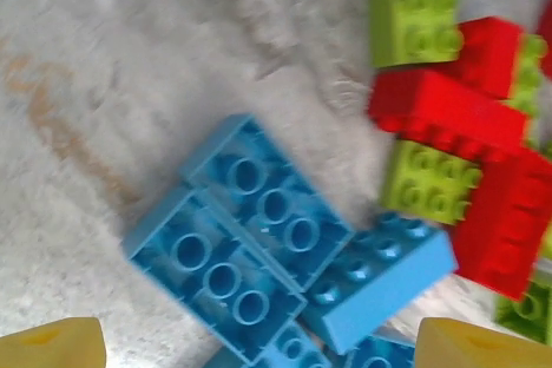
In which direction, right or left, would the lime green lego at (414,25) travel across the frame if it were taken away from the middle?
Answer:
right
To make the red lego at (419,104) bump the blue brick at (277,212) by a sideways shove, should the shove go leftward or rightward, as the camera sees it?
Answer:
leftward
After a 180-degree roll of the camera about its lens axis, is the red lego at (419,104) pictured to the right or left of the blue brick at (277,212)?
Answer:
left
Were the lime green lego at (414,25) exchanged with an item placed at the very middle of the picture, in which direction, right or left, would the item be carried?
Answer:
right
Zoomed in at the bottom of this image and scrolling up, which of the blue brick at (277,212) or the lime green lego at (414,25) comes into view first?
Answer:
the blue brick
